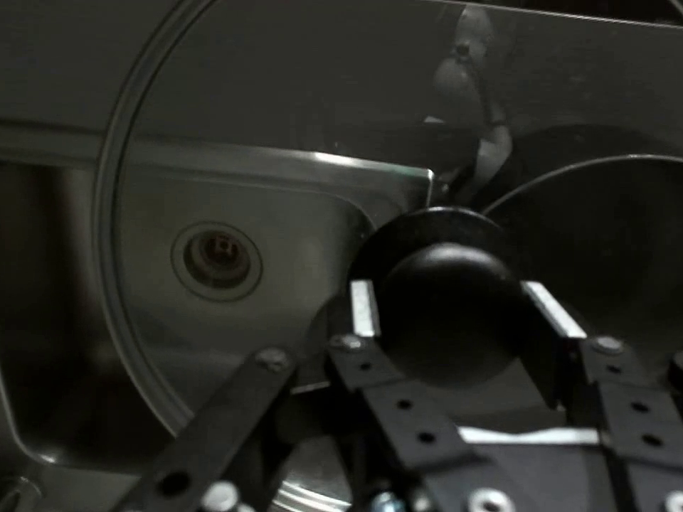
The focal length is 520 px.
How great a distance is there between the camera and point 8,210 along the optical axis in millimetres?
531

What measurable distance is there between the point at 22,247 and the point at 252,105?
1.120 ft

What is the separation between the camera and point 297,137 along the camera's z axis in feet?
1.318

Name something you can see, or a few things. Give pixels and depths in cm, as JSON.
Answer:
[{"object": "lid", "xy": [446, 313], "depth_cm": 15.6}]

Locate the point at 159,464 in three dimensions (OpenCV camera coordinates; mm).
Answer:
(-31, 35, 88)

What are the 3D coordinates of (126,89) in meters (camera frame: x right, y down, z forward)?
(-0.075, -0.059, 0.185)

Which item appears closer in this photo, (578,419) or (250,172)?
(578,419)

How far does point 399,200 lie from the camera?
41.9cm

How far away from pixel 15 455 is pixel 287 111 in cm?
52.2

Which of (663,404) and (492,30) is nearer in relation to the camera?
(663,404)

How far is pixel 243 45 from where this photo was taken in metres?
0.372

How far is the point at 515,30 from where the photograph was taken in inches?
14.14

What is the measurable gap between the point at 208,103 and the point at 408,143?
15.4cm

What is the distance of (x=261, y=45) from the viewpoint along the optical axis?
371 millimetres

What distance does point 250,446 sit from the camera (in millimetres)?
96

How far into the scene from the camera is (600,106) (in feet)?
1.252

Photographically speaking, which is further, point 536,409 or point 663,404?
point 536,409

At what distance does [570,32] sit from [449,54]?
83 millimetres
